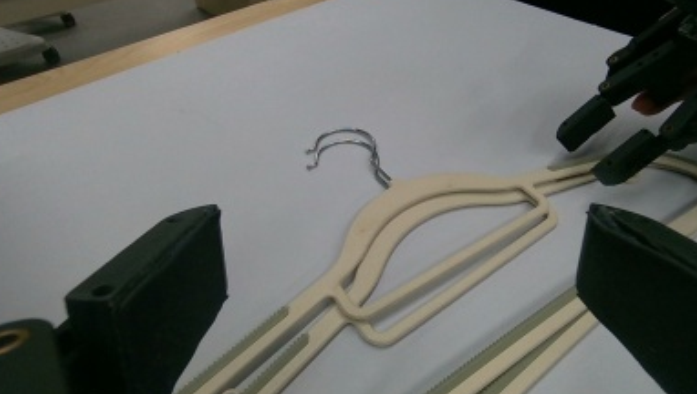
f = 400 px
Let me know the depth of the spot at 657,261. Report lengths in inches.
~3 in
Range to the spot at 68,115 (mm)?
~331 mm
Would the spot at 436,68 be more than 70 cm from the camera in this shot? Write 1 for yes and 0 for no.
0
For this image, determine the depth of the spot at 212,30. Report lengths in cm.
~49 cm
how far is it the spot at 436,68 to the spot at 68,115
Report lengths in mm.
~330 mm
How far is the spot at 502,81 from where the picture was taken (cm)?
~38 cm
